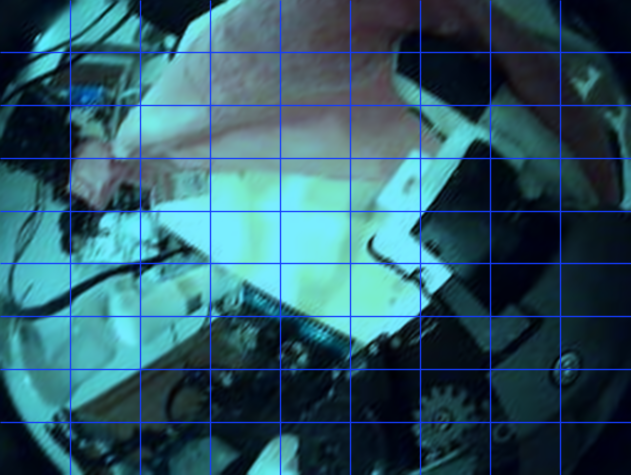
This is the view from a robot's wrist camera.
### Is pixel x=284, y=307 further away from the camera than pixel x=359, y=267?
yes

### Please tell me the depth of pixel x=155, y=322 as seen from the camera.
0.283m

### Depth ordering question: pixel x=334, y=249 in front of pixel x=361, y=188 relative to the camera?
no

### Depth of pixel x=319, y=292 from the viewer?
0.333m

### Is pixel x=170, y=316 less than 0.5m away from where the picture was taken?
yes

